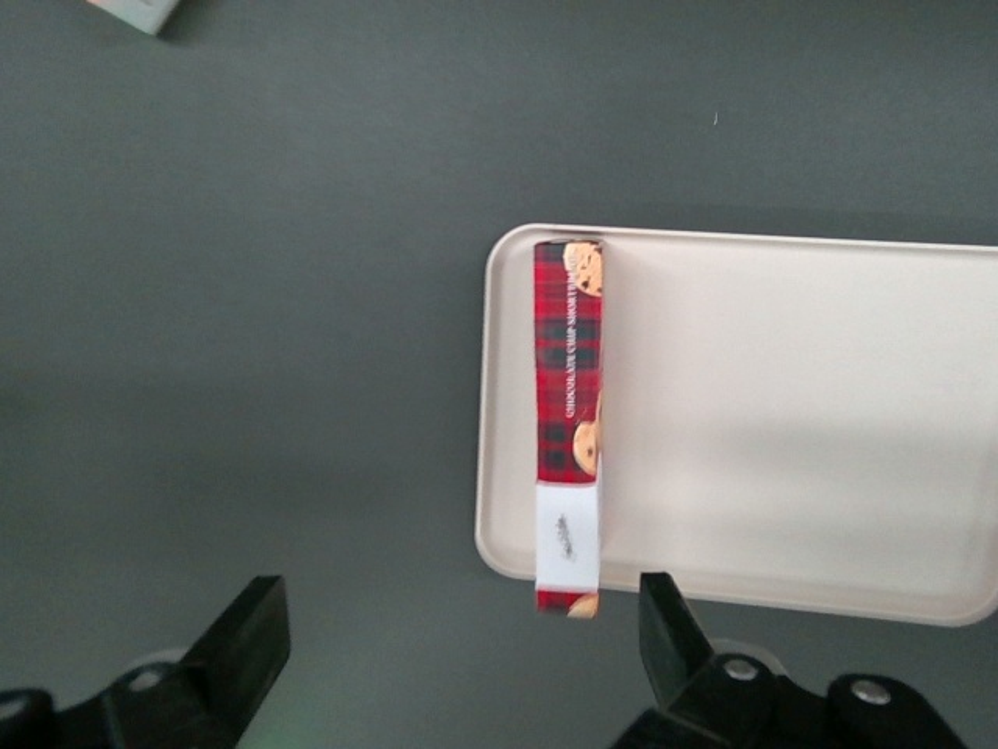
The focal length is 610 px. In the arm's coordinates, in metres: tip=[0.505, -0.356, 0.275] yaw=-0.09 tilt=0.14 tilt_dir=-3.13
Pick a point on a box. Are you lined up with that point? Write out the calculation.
Box: pixel (568, 425)
Going straight down, the gripper lands at: (534, 390)
Gap right in the image ≈ 0.024 m
Gap up in the image ≈ -0.010 m
Image right, in the arm's axes = (cos(yaw), sin(yaw)) = (cos(-0.09), sin(-0.09)) = (0.996, -0.090)
Image up, in the arm's axes = (-sin(yaw), cos(yaw)) = (0.090, 0.996)
Move = gap right × image right + gap up × image up = 0.024 × (0.996, -0.090) + (-0.010) × (0.090, 0.996) = (0.023, -0.012) m
Target = tip + move = (0.505, -0.356) + (0.023, -0.012) = (0.528, -0.368) m
Distance to move = √(0.023² + (-0.012)²) = 0.026 m
Lined up (within 0.02 m)? 0.026 ≥ 0.02, so no
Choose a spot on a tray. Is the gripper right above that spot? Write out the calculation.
Tray: pixel (811, 422)
Going straight down, the gripper lands at: (534, 390)
Gap right in the image ≈ 0.184 m
Gap up in the image ≈ -0.019 m
Image right, in the arm's axes = (cos(yaw), sin(yaw)) = (cos(-0.09), sin(-0.09)) = (0.996, -0.090)
Image up, in the arm's axes = (-sin(yaw), cos(yaw)) = (0.090, 0.996)
Move = gap right × image right + gap up × image up = 0.184 × (0.996, -0.090) + (-0.019) × (0.090, 0.996) = (0.182, -0.035) m
Target = tip + move = (0.505, -0.356) + (0.182, -0.035) = (0.687, -0.391) m
Distance to move = √(0.182² + (-0.035)²) = 0.185 m
Lined up (within 0.02 m)? 0.185 ≥ 0.02, so no
